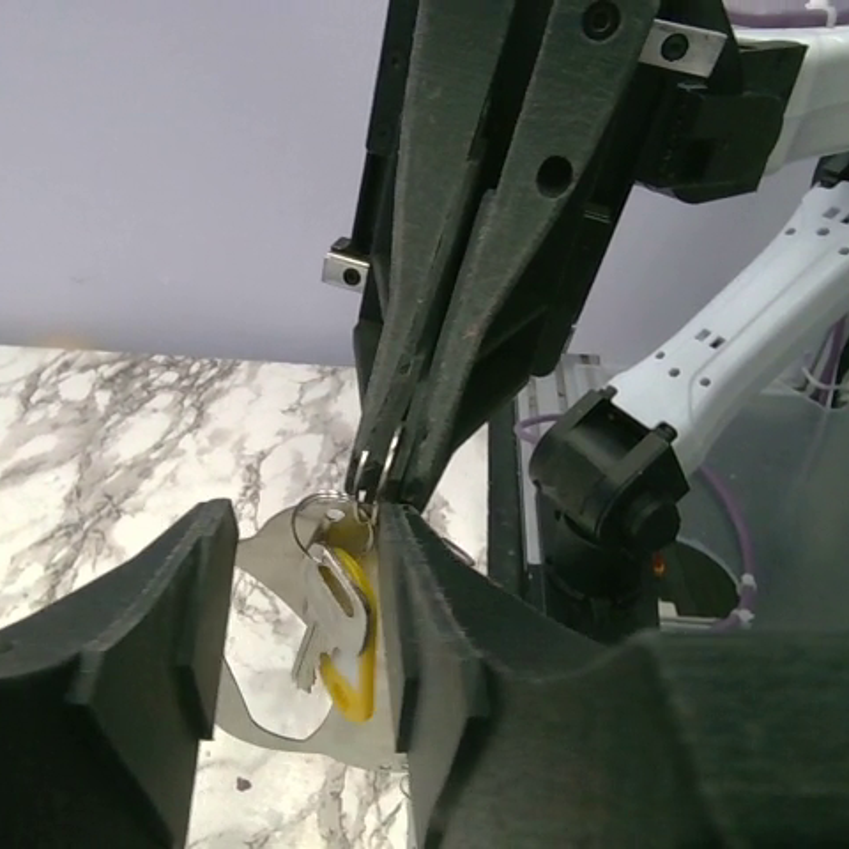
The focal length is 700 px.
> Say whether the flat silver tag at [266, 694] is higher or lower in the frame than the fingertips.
lower
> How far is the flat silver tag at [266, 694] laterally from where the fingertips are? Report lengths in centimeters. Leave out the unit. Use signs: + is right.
-4
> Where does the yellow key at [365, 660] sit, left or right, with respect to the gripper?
right
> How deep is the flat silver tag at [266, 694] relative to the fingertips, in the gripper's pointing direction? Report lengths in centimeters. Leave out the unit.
8
